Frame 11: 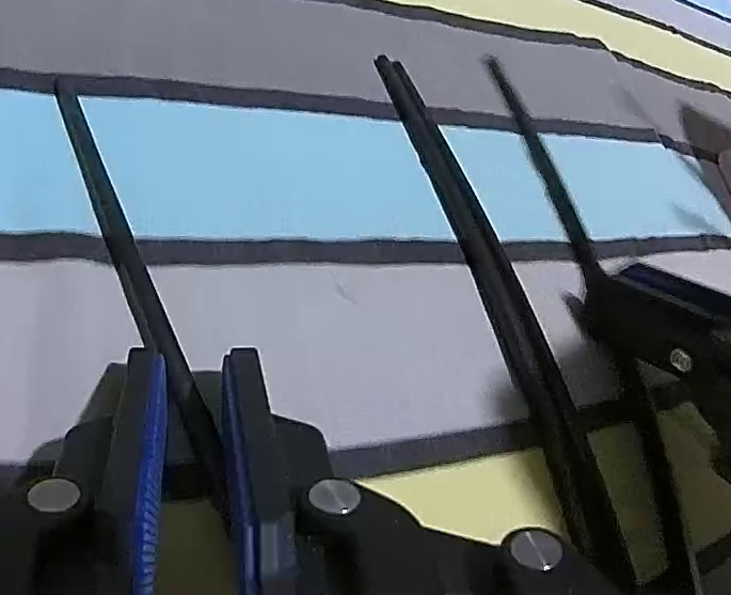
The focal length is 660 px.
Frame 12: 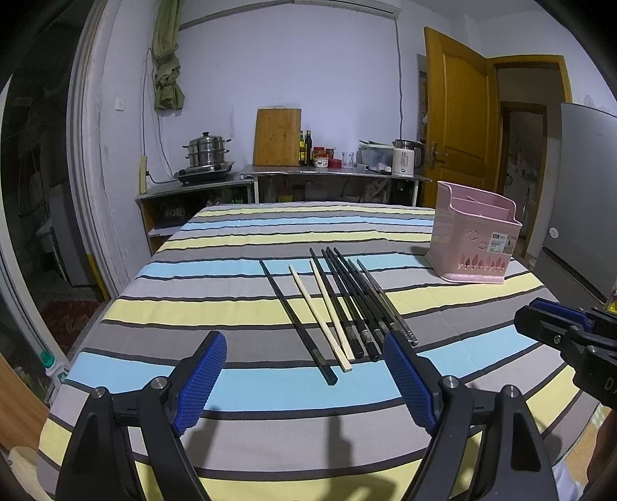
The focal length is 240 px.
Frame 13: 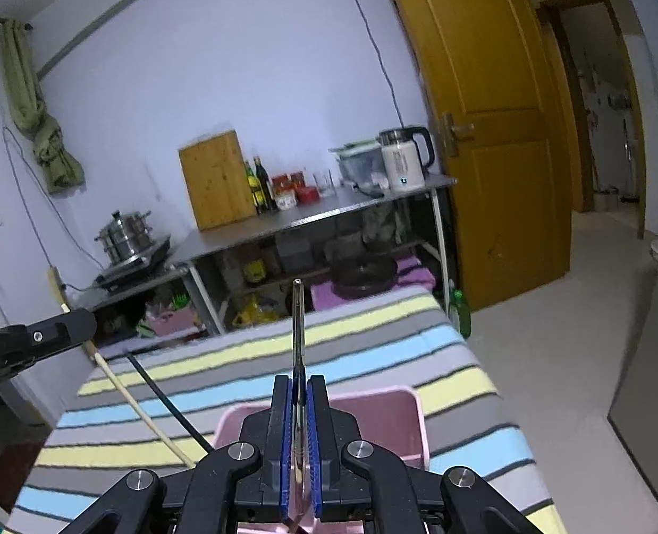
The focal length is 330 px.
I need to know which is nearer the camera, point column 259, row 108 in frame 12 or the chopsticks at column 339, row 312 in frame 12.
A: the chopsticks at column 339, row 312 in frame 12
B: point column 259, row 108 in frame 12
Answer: A
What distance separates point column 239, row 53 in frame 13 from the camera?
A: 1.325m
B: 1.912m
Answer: A
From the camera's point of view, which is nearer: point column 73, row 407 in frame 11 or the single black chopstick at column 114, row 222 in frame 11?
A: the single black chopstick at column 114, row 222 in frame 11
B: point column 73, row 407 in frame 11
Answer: B
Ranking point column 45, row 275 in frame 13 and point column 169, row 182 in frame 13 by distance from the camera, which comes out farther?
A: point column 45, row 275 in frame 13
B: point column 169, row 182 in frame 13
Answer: B
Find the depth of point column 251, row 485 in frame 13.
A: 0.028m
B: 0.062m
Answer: B
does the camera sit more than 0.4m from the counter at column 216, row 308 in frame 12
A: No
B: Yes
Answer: A
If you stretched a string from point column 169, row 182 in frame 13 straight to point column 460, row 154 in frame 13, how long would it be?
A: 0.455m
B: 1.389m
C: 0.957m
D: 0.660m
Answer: B
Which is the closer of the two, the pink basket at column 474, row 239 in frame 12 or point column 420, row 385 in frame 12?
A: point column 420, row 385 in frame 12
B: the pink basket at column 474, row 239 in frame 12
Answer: A
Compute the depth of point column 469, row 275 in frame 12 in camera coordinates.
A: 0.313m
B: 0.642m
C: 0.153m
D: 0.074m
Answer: A
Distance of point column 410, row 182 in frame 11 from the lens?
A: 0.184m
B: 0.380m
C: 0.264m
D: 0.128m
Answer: A
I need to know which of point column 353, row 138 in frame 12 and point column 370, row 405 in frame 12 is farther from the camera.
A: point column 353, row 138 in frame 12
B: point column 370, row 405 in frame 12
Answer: A
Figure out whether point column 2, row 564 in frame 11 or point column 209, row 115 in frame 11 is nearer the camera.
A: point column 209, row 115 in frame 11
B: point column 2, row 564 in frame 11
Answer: B
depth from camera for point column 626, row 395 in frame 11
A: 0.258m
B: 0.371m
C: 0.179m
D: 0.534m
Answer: C
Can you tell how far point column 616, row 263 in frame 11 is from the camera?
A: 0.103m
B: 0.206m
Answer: B
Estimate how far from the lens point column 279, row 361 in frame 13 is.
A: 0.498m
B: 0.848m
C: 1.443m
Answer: A
